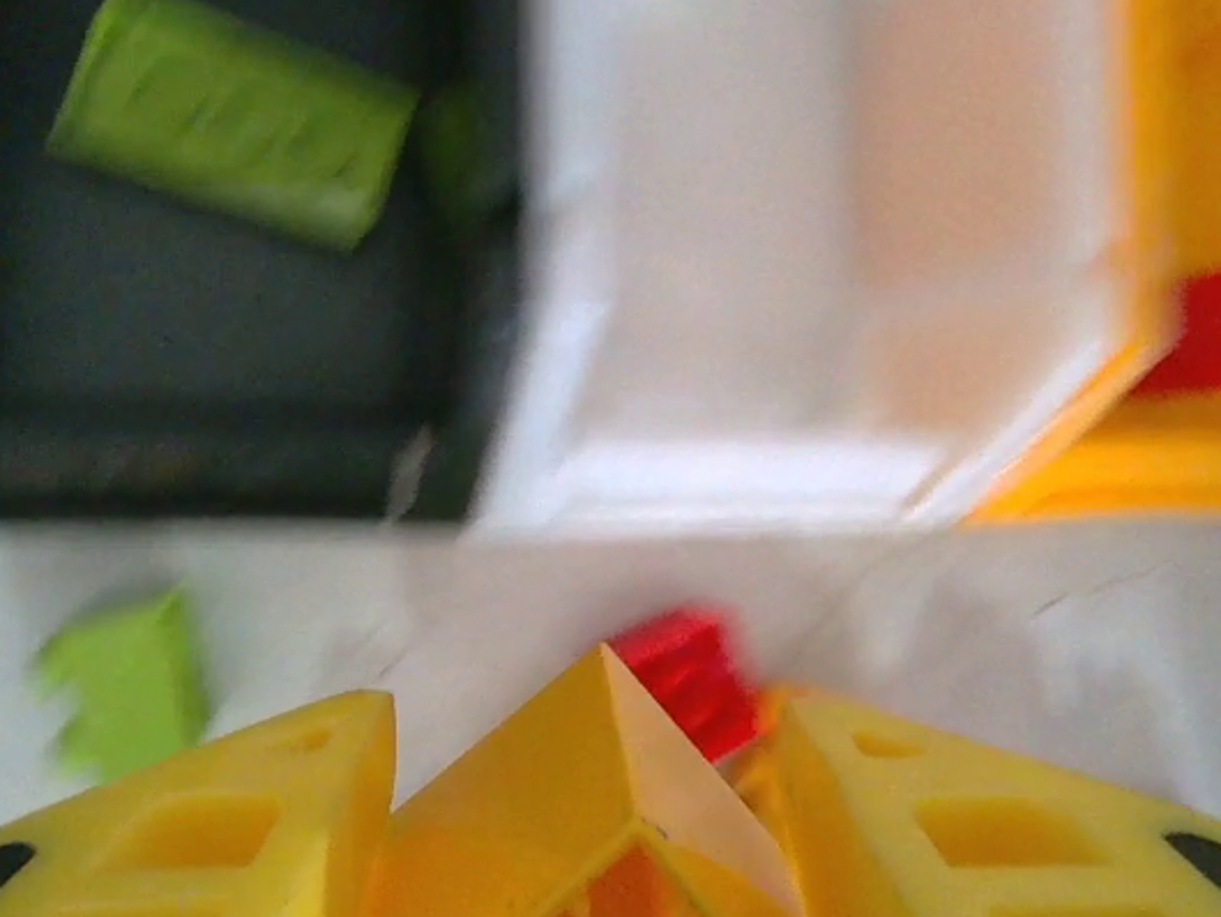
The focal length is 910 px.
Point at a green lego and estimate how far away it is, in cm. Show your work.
Position in the image: (233, 111)
Edge pixels: (203, 206), (266, 31)
Apparent size = √((266 − 203)² + (206 − 31)²) = 186 px
True size ≈ 4.3 cm
Distance from the camera = focal length × true size ÷ apparent size = 910 × 4.3 ÷ 186 = 21.0 cm
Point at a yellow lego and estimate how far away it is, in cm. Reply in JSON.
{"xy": [556, 825], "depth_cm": 8.6}
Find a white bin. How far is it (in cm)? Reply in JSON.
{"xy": [832, 468], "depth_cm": 20.1}
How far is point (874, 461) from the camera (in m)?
0.20
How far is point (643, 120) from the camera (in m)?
0.23
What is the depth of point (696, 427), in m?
0.23
